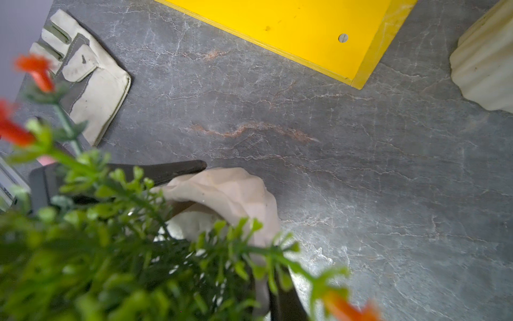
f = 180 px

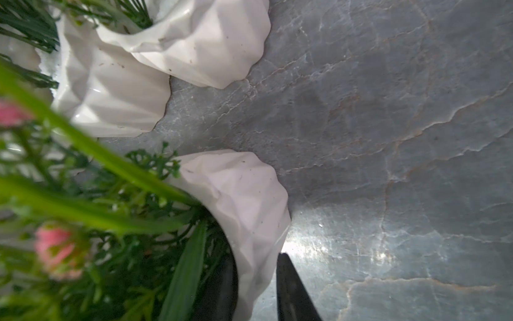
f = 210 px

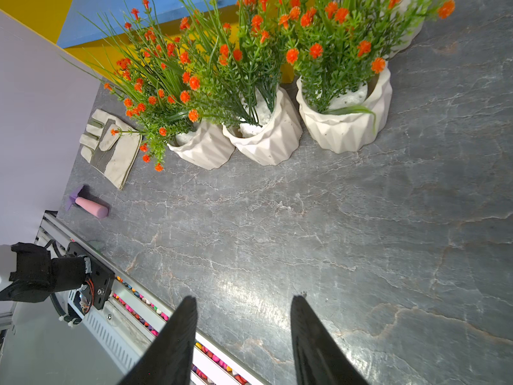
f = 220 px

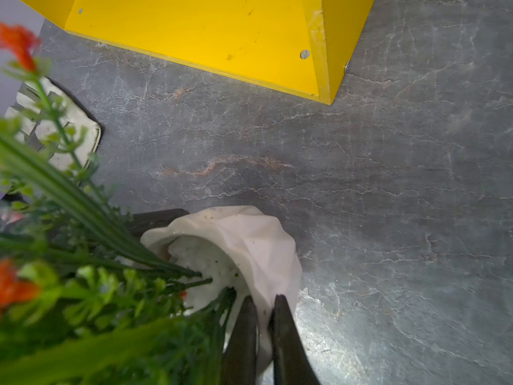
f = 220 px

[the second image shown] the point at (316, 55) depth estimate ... 14.5 centimetres
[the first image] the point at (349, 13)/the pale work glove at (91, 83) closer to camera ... the point at (349, 13)
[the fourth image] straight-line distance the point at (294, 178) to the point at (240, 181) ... 6.1 centimetres
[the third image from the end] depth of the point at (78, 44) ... 11.5 centimetres
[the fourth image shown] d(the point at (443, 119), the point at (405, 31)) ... 8.6 centimetres
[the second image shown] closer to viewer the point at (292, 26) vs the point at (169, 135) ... the point at (292, 26)
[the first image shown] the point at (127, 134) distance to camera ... 28.2 centimetres
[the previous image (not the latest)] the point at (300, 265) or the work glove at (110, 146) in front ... the point at (300, 265)
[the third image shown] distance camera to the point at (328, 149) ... 27.9 centimetres
